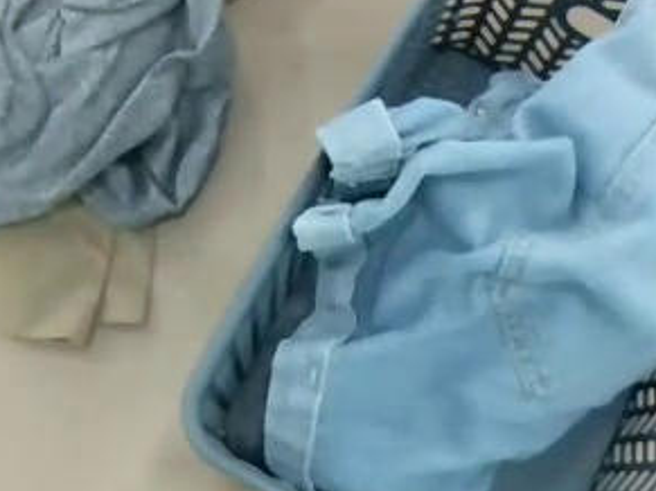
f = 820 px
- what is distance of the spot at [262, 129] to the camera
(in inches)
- 18.5 in.
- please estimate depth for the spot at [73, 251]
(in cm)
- 42.6 cm.
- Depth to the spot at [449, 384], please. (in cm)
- 35.1 cm.
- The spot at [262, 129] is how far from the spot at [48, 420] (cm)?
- 20.2 cm.
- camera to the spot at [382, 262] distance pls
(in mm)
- 348 mm.
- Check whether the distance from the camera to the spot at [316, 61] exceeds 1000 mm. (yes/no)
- No.
